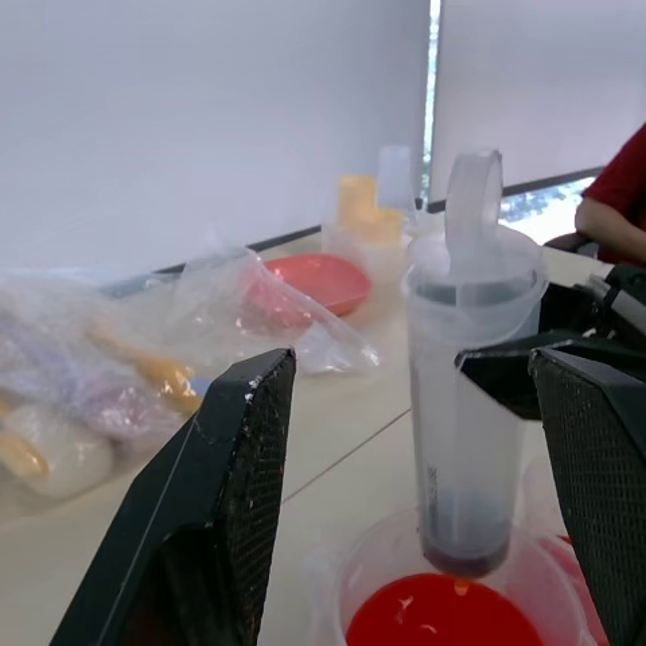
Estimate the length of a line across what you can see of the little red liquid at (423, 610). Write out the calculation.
Real size: about 6.7 cm
Edges: (360, 610), (517, 610)
Size in pixels = 517 - 360 = 157 px
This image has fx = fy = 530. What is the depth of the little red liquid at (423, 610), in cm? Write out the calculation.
Distance = focal length * real size / size in pixels = 530 * 6.7 / 157 = 22.6 cm
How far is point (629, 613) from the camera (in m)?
0.07
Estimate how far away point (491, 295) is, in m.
0.15
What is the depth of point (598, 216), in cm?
104.8
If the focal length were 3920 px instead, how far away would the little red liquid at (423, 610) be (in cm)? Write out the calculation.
Distance = focal length * real size / size in pixels = 3920 * 6.7 / 157 = 167.3 cm
